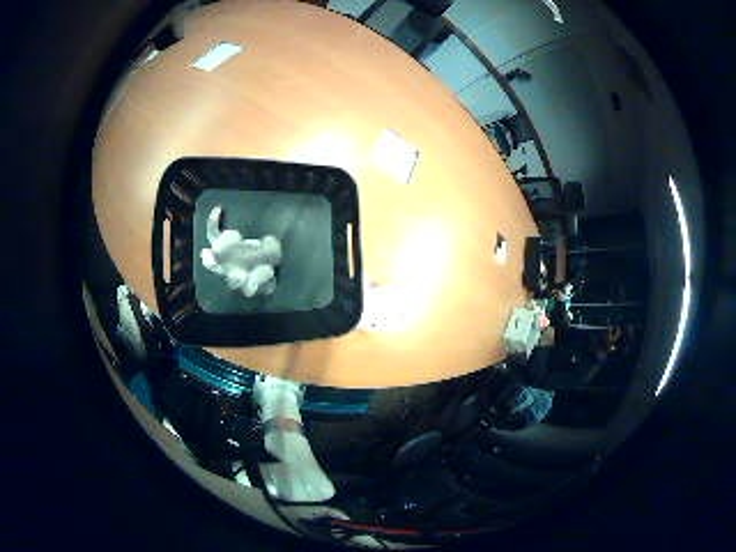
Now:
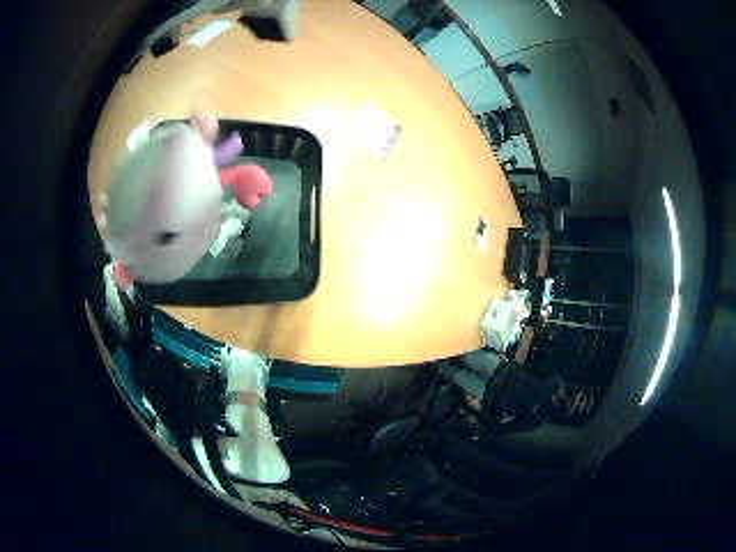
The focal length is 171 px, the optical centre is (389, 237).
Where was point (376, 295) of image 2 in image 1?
[405, 318]
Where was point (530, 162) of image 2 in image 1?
[539, 167]
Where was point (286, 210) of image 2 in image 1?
[317, 243]
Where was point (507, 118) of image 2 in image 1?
[513, 125]
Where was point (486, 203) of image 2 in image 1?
[503, 216]
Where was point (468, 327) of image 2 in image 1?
[491, 341]
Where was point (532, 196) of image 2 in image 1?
[544, 202]
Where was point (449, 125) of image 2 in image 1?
[462, 143]
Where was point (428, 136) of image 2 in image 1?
[445, 157]
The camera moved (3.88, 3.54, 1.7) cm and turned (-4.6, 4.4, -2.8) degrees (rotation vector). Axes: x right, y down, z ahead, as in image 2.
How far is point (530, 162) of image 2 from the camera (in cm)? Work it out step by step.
In image 1: (539, 167)
Lens distortion: too large to triangulate
Estimated depth ≈ 243.4 cm
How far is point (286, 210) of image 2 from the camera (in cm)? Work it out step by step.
In image 1: (317, 243)
Lens distortion: too large to triangulate
Estimated depth ≈ 34.4 cm
